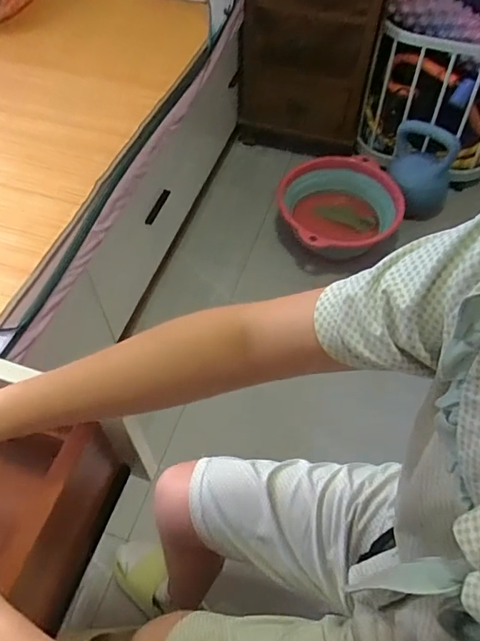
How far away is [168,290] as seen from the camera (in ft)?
4.795

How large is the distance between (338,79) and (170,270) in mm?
722

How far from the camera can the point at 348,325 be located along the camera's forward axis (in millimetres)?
328

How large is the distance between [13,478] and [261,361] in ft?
1.050

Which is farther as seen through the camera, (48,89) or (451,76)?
(451,76)

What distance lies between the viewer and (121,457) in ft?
1.749

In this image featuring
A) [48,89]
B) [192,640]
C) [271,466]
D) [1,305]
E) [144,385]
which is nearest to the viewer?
[144,385]

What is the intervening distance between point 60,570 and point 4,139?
0.891m

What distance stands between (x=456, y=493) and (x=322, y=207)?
1.330 metres

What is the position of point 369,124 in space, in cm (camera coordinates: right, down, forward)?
(41.6, -62.7, 160.0)

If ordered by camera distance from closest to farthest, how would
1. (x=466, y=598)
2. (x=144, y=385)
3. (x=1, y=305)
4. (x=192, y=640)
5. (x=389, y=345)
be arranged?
(x=466, y=598)
(x=389, y=345)
(x=144, y=385)
(x=192, y=640)
(x=1, y=305)

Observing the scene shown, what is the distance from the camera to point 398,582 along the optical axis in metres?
0.312

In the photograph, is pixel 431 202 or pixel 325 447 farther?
pixel 431 202

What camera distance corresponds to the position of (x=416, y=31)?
4.435ft

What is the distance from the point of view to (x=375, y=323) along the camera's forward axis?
31.1cm

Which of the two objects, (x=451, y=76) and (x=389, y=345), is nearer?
(x=389, y=345)

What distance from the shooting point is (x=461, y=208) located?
1694 millimetres

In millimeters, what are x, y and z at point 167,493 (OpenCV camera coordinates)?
(-103, 246, 710)

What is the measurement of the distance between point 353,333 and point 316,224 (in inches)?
45.90

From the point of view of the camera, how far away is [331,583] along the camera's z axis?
58.2 cm

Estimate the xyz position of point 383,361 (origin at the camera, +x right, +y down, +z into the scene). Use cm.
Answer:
(9.3, 2.6, 32.1)

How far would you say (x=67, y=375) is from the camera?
14.76 inches

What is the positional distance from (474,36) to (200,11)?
2.395ft
